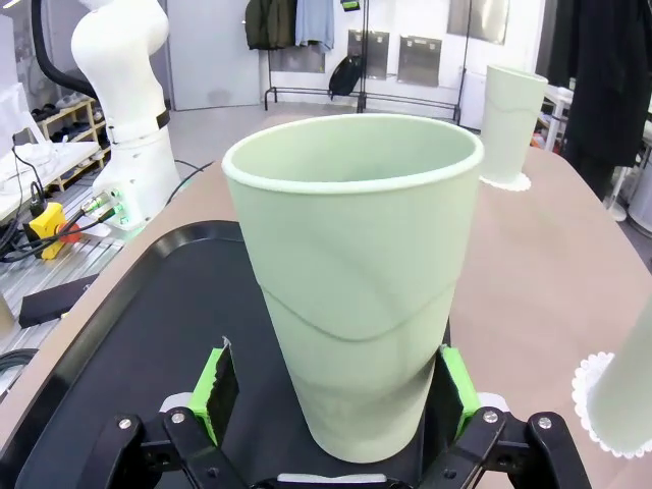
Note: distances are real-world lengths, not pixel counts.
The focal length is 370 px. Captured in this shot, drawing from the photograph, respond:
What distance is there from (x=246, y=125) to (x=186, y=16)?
1.55m

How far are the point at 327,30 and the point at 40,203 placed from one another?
3.50 metres

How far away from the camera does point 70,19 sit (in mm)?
2264

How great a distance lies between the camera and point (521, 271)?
1.064 ft

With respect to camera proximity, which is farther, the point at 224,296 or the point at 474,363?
the point at 224,296

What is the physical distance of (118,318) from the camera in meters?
0.26

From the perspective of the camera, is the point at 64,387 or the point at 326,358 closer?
the point at 326,358

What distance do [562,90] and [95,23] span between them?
303.3cm

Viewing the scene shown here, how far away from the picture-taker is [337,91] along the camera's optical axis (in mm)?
3529

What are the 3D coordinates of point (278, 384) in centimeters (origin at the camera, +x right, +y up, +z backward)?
(-3.2, -8.2, -22.6)

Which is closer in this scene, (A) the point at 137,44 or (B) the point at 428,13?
(A) the point at 137,44

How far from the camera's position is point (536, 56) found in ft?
10.11

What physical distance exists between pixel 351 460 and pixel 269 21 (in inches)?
147.61

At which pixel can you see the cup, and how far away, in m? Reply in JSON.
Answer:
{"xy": [357, 275], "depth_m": 0.084}

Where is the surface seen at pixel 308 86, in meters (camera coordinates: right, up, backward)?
(-0.215, 1.848, -3.733)

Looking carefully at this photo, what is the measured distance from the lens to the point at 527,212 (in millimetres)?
414

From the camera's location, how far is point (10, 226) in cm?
51.2

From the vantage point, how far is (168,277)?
0.996ft
